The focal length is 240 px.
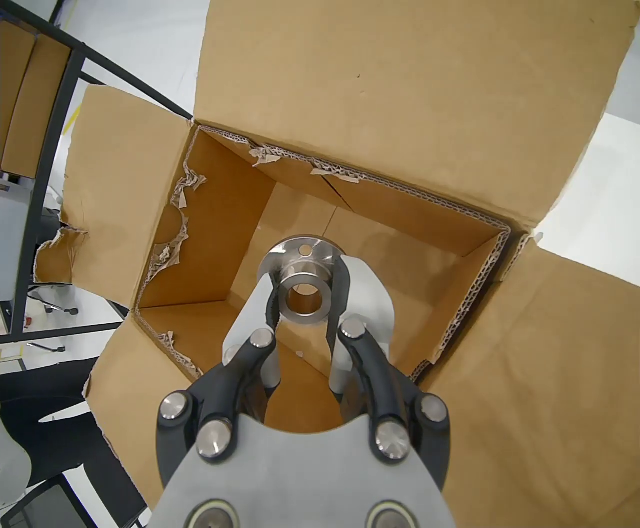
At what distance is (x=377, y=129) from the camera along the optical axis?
153 mm

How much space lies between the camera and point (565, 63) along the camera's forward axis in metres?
0.103

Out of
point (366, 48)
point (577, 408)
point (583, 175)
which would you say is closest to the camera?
point (577, 408)

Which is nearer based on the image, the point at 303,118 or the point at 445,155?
the point at 445,155

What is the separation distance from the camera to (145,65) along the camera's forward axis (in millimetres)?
1289

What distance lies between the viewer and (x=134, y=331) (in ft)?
0.891

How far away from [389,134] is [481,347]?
13.7 centimetres

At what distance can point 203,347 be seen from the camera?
0.949 ft

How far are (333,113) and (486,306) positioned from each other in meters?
0.156

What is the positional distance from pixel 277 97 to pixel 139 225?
20.8cm

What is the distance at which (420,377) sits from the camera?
6.81 inches

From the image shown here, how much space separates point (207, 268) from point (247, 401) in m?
0.316

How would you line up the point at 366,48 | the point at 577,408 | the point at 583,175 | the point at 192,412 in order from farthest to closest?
the point at 583,175 → the point at 366,48 → the point at 577,408 → the point at 192,412

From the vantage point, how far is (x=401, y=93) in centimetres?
14.3

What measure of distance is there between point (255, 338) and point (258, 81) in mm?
206

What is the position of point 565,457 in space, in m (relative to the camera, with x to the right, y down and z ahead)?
(0.120, 0.096, 0.105)

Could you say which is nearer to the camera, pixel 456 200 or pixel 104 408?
pixel 456 200

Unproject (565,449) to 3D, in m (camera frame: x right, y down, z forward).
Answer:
(0.120, 0.092, 0.106)

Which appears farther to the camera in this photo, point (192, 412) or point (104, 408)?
point (104, 408)

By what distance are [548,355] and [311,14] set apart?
259 millimetres

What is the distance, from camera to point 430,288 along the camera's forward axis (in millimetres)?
291

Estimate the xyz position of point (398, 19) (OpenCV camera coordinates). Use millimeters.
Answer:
(49, -146, 137)

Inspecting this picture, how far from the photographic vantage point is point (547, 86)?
109 mm
